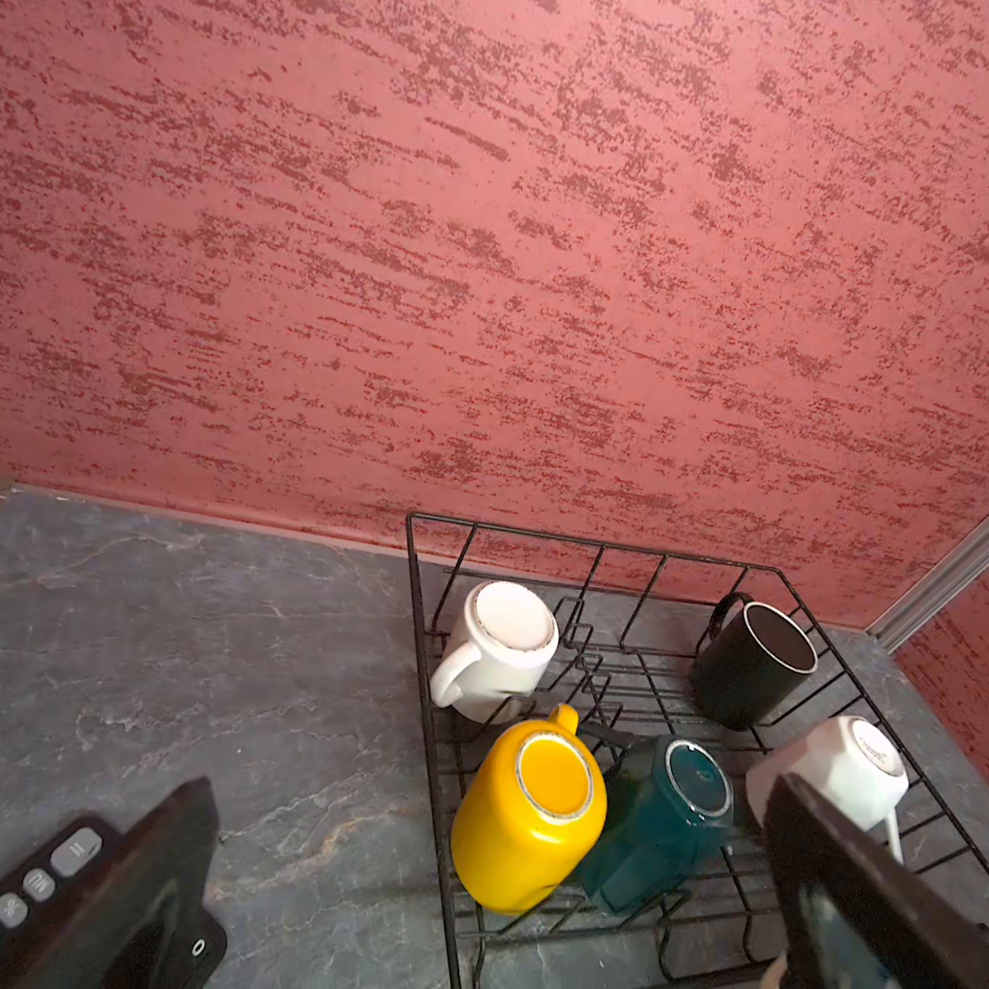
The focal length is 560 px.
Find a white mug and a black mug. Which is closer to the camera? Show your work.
White mug: at (503, 636), depth ≈ 43.8 cm
Black mug: at (756, 661), depth ≈ 52.9 cm
Depths: 43.8 < 52.9
Closer to the camera: white mug
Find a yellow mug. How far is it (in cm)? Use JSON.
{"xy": [531, 815], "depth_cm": 32.5}
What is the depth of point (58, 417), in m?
0.50
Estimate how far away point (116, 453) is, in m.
0.53
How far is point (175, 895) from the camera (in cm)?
8.3
